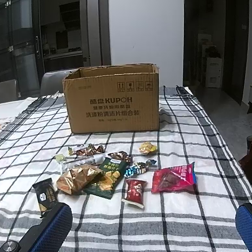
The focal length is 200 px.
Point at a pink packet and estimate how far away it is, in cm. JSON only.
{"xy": [173, 178], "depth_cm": 32.4}
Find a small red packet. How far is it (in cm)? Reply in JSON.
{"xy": [135, 192], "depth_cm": 30.1}
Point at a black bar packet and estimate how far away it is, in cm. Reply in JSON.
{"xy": [46, 195], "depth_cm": 29.9}
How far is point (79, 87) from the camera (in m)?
0.44
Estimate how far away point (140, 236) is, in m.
0.25
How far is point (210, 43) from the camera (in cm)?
340.3
